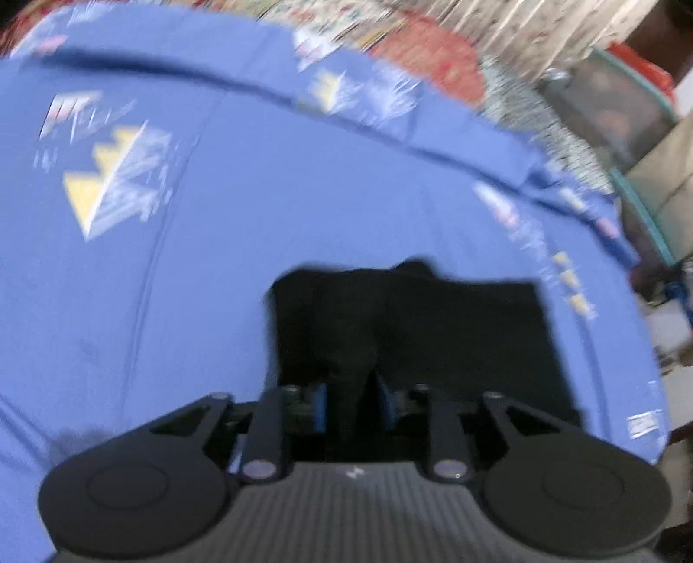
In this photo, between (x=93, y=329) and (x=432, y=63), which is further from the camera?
(x=432, y=63)

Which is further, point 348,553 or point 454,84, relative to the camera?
point 454,84

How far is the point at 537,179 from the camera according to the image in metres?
0.50

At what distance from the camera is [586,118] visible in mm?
794

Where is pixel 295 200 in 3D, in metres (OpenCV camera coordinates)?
(-0.051, -0.083, 0.264)

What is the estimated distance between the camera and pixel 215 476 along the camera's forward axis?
0.06 m

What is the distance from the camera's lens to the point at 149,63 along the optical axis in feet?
0.89

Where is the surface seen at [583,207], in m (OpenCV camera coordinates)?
(0.511, -0.202, 0.568)

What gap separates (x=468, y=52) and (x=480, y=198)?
0.56 metres

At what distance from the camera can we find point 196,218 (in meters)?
0.21

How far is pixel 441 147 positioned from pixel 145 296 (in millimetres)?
420

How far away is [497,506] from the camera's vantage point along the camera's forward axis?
0.05 m

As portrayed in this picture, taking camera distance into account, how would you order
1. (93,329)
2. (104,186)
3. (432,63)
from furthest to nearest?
(432,63), (104,186), (93,329)

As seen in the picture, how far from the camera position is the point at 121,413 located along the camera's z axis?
12.9cm

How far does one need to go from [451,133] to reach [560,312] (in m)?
0.30

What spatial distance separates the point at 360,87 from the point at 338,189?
0.22 m

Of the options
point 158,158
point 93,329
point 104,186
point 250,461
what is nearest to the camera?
point 250,461

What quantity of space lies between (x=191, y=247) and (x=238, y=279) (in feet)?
0.14

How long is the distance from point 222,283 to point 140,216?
83 millimetres

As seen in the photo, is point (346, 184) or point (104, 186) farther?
point (346, 184)

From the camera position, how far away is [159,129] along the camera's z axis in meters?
0.24

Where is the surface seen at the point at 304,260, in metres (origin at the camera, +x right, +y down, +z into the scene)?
(-0.037, -0.027, 0.237)

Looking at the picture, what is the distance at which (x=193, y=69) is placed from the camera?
0.29 metres
